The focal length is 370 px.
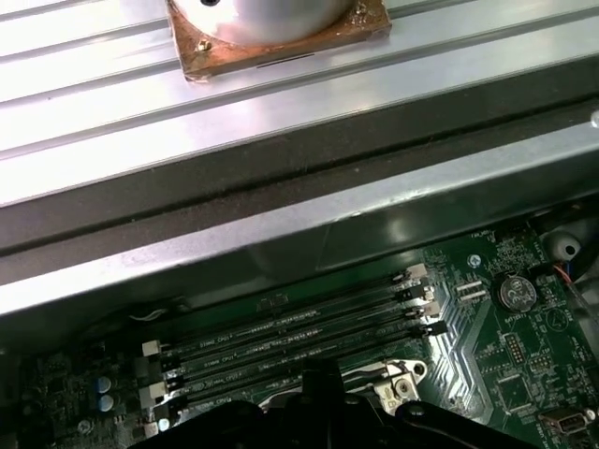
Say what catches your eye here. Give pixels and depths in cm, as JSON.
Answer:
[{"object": "case wall", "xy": [281, 215], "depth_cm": 6.2}]

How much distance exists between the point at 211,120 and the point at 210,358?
6.28 inches

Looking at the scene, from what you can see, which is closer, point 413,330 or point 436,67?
point 413,330

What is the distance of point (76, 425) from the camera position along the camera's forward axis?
7.51 inches

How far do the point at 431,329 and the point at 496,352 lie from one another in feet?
0.125

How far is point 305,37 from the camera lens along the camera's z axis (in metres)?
0.269

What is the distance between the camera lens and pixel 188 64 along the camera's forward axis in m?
0.262

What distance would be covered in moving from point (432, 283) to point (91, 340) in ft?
0.628

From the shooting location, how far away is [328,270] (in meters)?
0.204

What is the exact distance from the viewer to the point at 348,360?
19.9cm

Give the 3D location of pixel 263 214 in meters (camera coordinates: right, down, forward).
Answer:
(-0.006, -0.002, 0.062)

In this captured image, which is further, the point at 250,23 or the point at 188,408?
the point at 250,23

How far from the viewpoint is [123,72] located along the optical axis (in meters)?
0.270

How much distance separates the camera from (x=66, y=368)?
7.81 inches

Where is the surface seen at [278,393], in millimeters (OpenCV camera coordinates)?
(-11, 87, 194)

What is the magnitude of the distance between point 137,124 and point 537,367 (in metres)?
0.292

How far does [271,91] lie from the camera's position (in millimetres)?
266

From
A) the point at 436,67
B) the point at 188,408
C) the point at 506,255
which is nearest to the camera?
the point at 188,408
